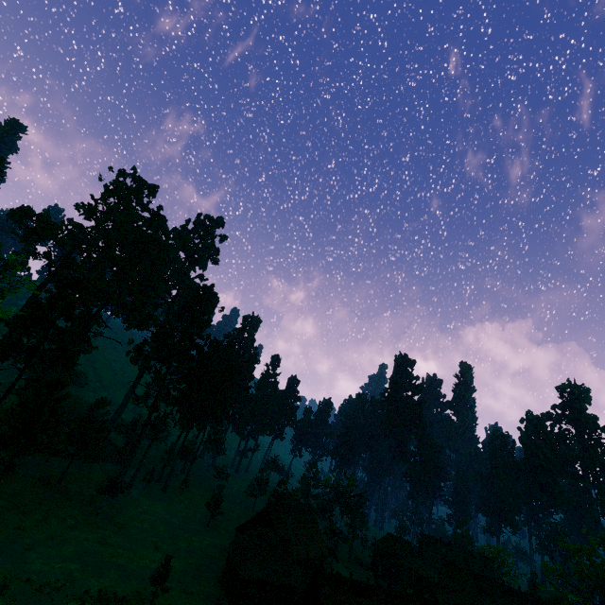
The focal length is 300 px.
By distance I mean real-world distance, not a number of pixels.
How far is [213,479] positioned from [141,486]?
2019 centimetres

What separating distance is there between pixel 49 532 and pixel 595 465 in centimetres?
11480

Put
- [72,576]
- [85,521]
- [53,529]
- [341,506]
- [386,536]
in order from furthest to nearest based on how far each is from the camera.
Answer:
[341,506], [386,536], [85,521], [53,529], [72,576]

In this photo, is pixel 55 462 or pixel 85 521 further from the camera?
pixel 55 462

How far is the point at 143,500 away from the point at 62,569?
23584mm

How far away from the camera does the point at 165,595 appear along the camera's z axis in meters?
28.7

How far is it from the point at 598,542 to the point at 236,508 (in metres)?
57.7

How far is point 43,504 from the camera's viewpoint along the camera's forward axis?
35312mm

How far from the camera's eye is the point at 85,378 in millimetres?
76375

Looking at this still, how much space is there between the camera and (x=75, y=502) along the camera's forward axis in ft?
127

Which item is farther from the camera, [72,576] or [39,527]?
[39,527]

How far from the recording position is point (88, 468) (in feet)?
161

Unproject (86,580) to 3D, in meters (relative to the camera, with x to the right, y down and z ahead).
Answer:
(-19.26, 24.82, 26.97)

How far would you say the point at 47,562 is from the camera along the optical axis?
2742cm

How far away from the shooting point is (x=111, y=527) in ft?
125

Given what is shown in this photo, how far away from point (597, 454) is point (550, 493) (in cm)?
1554

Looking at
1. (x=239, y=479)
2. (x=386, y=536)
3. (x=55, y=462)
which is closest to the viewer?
(x=55, y=462)

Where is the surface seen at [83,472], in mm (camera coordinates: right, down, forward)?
(-33549, 26013, 46375)

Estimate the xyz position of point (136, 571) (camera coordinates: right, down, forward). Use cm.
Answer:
(-1690, 2739, 3081)

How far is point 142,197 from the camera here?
64812mm

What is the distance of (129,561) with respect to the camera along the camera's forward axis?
32000 millimetres

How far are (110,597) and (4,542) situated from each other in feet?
39.8
